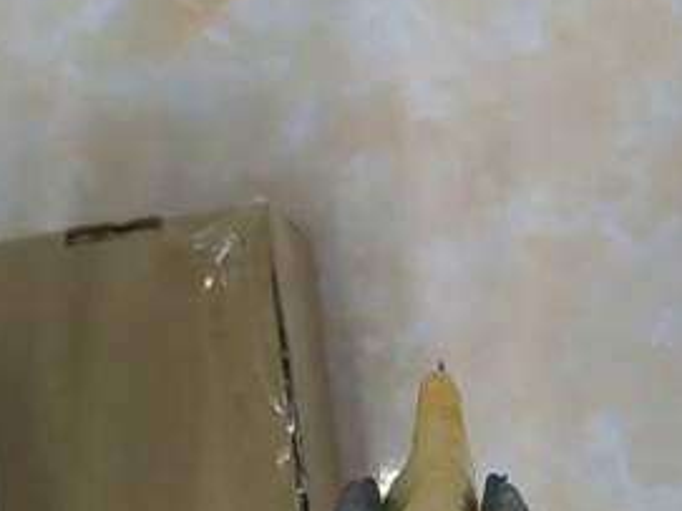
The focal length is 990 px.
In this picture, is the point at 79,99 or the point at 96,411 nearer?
the point at 96,411

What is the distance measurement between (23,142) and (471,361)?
0.177 meters

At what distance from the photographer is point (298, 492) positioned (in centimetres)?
27.6

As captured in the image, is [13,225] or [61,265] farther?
[13,225]

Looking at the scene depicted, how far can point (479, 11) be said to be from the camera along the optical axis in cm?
34.6

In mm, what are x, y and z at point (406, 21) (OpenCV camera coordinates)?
(23, -80, 350)

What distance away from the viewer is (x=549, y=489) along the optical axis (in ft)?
1.020

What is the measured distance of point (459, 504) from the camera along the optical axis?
0.130 meters

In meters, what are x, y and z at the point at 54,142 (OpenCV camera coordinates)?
(-0.099, -0.039, 0.368)

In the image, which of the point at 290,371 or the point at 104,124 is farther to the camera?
the point at 104,124

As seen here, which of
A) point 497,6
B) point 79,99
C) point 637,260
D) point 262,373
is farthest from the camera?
point 79,99

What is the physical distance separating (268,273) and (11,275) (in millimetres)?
78

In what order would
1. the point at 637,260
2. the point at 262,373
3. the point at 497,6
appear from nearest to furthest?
the point at 262,373, the point at 637,260, the point at 497,6

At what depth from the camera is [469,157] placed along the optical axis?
1.106 ft

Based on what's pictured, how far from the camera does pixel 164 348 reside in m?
0.292

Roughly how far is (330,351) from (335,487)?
0.049 metres

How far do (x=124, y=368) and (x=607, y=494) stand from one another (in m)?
0.155

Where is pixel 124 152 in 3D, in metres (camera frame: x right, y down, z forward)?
(-0.074, -0.035, 0.362)

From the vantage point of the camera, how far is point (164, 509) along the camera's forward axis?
284 millimetres

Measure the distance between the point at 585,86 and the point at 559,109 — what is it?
1.1 centimetres

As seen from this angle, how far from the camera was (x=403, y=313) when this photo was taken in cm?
33.2

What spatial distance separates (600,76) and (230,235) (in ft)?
0.448

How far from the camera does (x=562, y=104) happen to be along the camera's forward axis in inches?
13.15
